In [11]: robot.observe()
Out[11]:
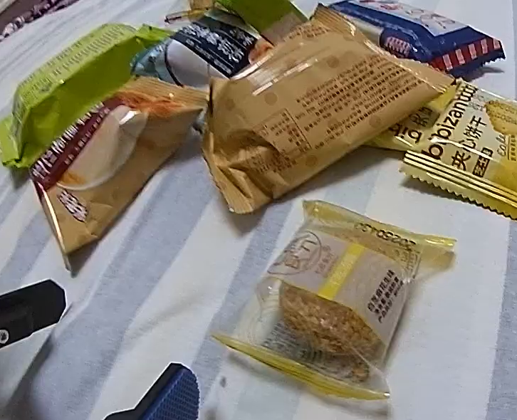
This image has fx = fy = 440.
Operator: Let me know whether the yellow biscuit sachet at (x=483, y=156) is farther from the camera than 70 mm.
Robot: Yes.
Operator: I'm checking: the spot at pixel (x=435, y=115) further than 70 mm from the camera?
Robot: Yes.
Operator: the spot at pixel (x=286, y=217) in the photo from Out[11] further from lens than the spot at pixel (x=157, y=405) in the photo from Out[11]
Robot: Yes.
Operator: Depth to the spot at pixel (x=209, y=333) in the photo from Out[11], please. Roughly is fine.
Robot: It's about 150 mm away.
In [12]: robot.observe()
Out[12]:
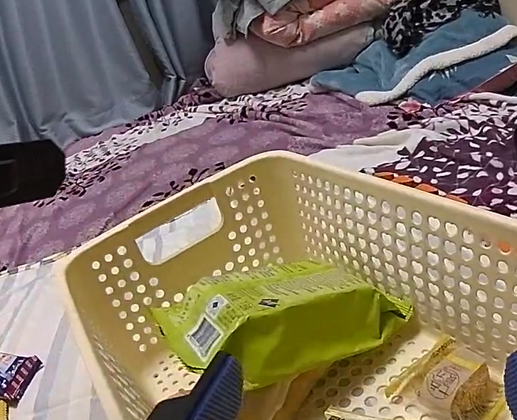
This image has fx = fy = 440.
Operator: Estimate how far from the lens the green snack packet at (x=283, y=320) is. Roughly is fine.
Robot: That's 219 mm.
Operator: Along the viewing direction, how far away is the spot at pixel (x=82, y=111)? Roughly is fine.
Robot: About 1519 mm.
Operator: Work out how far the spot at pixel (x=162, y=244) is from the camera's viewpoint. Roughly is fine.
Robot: The camera is 546 mm from the spot at pixel (x=162, y=244).
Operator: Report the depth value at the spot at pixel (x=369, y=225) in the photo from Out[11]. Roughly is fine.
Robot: The depth is 146 mm.
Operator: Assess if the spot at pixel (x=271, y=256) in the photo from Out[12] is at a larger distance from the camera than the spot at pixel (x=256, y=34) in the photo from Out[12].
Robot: No.
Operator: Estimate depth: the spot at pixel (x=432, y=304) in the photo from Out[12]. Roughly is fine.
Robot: I'd say 245 mm.
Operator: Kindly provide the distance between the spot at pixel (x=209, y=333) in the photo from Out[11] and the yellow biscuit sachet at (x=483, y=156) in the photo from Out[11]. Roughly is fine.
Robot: It's about 122 mm.
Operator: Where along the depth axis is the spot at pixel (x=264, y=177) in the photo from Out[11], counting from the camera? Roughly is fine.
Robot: That's 175 mm.
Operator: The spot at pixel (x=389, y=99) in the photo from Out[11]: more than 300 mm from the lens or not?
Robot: No.
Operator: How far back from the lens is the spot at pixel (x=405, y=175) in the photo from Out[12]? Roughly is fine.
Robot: I'd estimate 681 mm.
